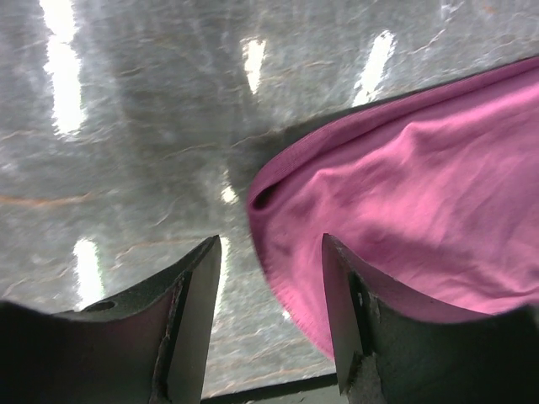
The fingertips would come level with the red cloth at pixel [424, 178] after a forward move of 4.7 centimeters.
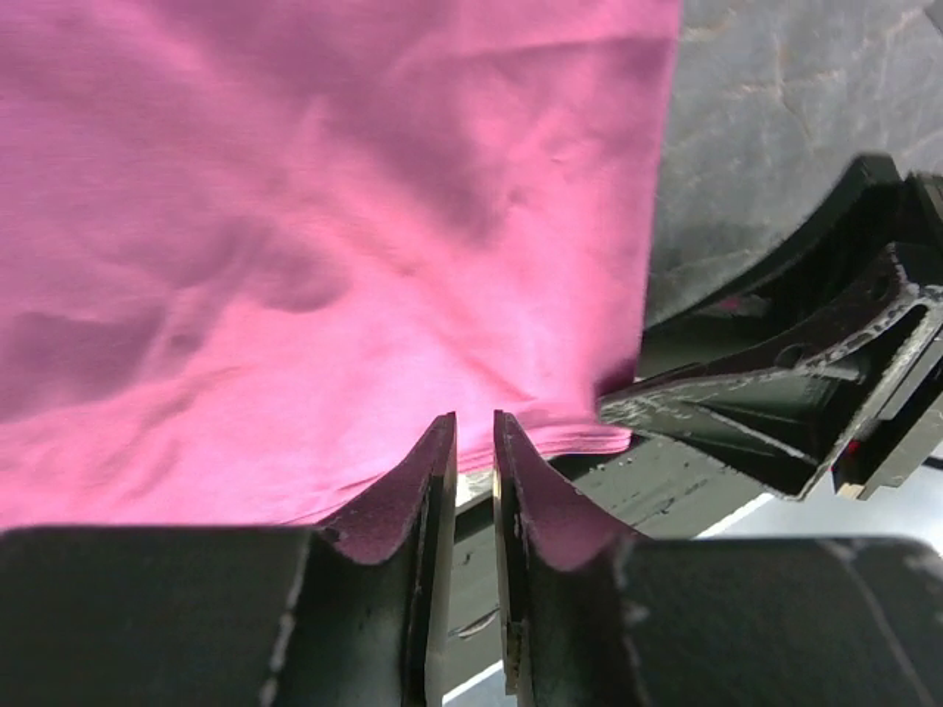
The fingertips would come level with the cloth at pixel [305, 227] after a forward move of 5.2 centimeters.
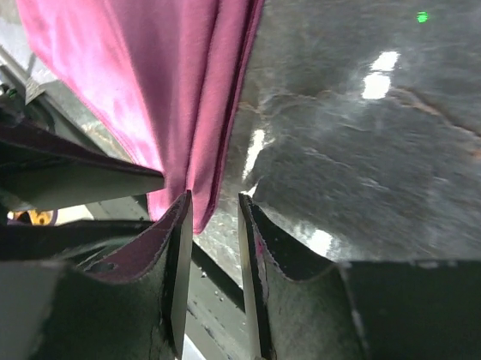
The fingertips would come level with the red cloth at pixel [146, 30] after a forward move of 6.4 centimeters.
